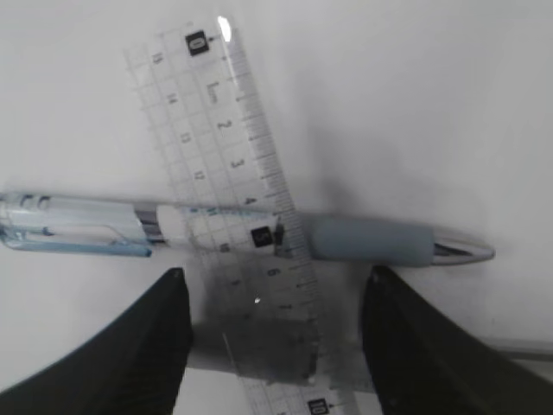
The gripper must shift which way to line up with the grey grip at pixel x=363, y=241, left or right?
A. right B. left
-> A. right
